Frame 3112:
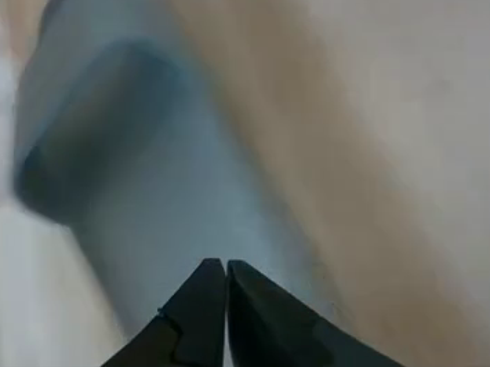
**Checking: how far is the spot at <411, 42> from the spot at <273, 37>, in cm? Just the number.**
5.2

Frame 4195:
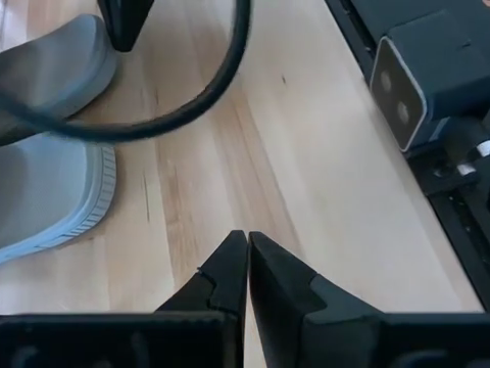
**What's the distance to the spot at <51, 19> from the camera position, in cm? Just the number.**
33.0

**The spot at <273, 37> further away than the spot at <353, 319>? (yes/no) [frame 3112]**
Yes.

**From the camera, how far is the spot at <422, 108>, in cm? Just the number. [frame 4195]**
13.6

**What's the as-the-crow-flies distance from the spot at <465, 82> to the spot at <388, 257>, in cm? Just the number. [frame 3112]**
5.7

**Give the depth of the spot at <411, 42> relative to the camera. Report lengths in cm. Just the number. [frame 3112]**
15.5

